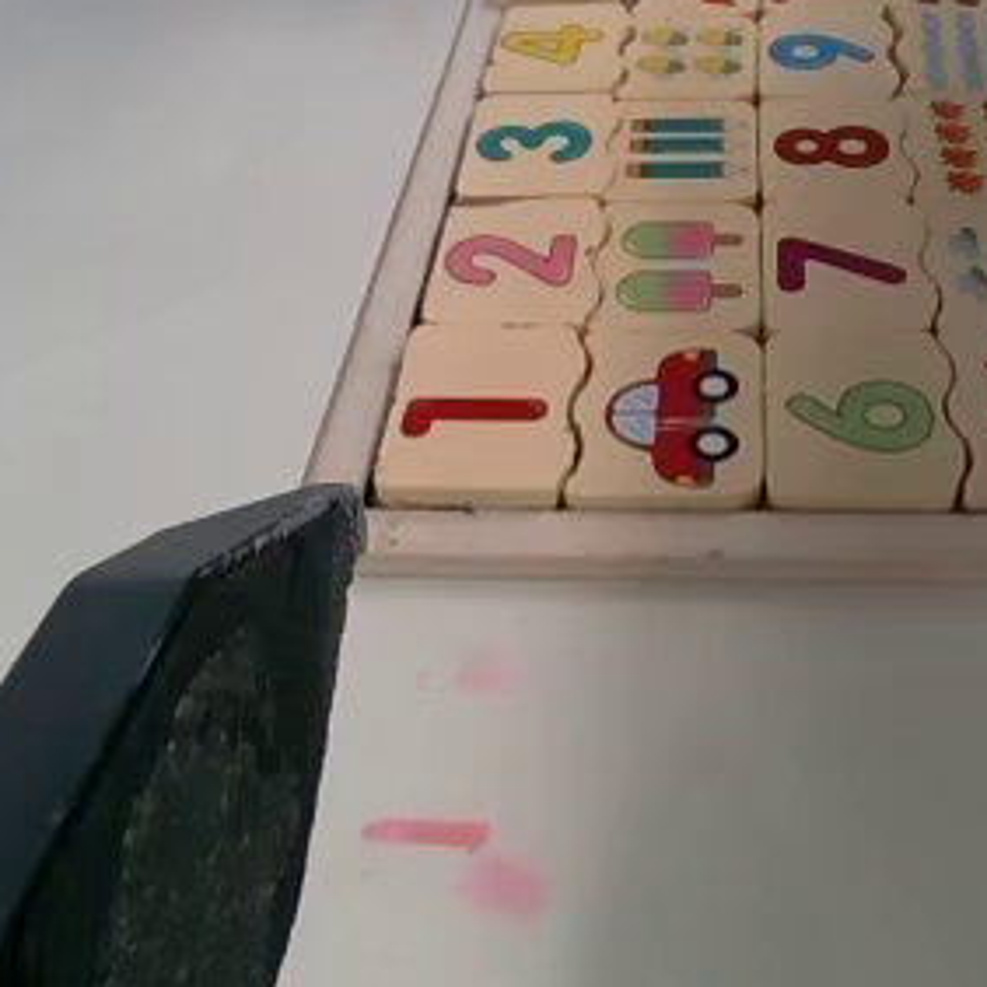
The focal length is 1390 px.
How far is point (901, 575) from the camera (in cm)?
18.9
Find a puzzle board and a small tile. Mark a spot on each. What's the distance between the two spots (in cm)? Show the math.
Puzzle board: at (761, 278), depth ≈ 23.4 cm
Small tile: at (670, 414), depth ≈ 20.9 cm
Offset across the image ≈ 2.7 cm
Depth offset = 23.4 − 20.9 = 2.5 cm
Distance = √(offset across the image² + depth offset²) = √(2.7² + 2.5²) = 3.7 cm
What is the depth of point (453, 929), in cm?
15.4
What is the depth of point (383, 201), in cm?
25.8
